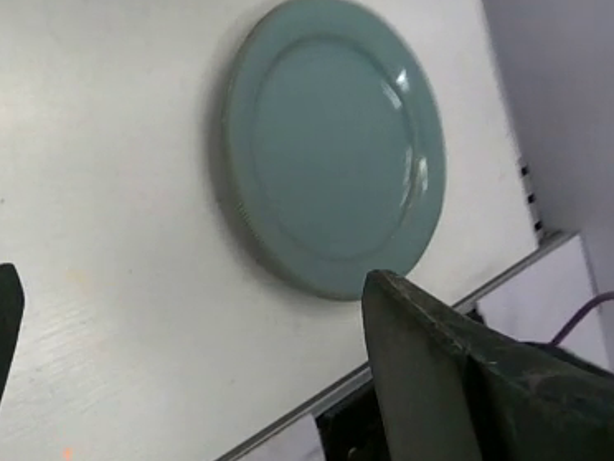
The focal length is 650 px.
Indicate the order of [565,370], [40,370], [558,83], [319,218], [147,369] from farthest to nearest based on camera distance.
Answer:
[558,83] → [319,218] → [147,369] → [40,370] → [565,370]

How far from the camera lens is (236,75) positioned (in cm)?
41.3

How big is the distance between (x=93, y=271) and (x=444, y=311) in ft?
0.934

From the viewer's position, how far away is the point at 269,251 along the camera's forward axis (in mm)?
424

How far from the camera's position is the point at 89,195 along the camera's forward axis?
0.362 metres

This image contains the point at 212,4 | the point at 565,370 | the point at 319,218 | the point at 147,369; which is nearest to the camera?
the point at 565,370

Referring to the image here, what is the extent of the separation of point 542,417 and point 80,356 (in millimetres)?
324

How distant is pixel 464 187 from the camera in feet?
1.963

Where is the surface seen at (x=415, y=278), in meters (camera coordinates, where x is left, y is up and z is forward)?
(-0.086, -0.039, 0.548)

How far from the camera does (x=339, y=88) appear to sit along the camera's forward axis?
1.604 feet

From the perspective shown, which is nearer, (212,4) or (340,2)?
(212,4)

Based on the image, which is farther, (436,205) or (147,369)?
(436,205)

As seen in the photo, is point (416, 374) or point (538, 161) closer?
point (416, 374)

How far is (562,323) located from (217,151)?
433 mm

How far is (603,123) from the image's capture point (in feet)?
2.138

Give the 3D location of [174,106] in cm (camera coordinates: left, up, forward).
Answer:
(8.4, 7.9, 40.2)

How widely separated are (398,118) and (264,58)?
0.140 meters

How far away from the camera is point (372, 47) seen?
1.654 feet

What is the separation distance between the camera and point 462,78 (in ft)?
1.993

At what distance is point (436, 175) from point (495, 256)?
0.412ft

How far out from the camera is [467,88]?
61.1 centimetres

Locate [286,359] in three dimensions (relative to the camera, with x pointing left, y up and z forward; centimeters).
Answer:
(1.5, -8.9, 45.4)

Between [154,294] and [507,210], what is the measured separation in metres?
0.382
